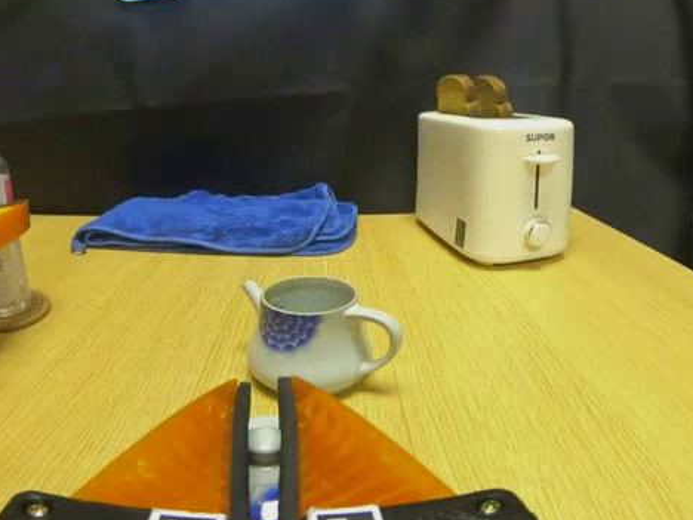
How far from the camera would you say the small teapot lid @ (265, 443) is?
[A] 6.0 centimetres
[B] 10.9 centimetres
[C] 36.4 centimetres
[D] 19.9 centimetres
B
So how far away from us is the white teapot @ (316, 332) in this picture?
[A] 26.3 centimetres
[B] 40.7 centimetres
A
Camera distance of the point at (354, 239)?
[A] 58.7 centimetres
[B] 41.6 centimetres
A
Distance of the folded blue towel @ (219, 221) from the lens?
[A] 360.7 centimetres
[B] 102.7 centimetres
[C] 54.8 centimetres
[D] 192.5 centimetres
C
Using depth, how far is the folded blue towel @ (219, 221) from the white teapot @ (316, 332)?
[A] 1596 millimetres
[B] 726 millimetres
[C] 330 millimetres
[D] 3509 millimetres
C
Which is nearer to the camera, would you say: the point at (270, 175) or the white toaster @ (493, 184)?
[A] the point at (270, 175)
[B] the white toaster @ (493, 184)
B
